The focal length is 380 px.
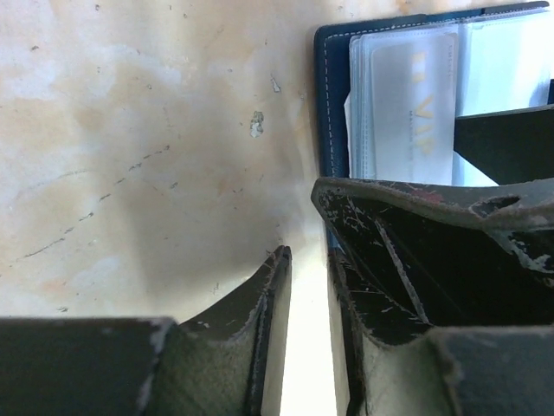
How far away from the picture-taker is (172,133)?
0.385 ft

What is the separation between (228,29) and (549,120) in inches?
5.10

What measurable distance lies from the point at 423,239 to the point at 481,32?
0.415 feet

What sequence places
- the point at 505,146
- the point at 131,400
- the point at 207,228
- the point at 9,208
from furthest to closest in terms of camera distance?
1. the point at 505,146
2. the point at 207,228
3. the point at 9,208
4. the point at 131,400

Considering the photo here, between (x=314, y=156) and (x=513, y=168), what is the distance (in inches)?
3.67

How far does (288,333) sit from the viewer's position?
16.7 cm

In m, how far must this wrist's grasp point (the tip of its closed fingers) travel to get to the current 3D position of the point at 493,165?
0.100

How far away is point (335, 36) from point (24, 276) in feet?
0.404

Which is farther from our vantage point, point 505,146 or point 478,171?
point 478,171

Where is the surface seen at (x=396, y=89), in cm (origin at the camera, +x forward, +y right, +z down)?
(14.8, 4.8, -4.8)

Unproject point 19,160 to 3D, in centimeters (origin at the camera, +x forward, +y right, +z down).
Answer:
(9.9, -6.5, -1.2)

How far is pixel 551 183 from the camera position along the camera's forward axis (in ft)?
0.226

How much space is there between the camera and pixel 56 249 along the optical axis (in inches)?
4.30

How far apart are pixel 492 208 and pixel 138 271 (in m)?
0.104

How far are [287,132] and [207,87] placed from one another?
3.4cm

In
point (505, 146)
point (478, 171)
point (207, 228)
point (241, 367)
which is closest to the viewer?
point (241, 367)

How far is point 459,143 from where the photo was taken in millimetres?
178

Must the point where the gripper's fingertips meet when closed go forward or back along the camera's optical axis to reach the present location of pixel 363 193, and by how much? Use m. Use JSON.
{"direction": "back", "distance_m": 0.035}

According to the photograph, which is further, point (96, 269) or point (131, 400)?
point (96, 269)

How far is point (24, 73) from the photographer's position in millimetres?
95

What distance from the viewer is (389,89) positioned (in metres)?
0.147

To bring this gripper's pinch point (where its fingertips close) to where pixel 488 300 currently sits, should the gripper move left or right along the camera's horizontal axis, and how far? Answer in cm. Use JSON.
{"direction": "right", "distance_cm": 4.0}

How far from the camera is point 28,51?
0.095m

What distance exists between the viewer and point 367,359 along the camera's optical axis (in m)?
0.076

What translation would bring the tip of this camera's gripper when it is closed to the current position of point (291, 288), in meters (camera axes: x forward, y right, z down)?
(0.011, -0.006, 0.015)

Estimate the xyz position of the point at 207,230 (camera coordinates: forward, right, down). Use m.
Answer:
(0.132, -0.024, 0.008)
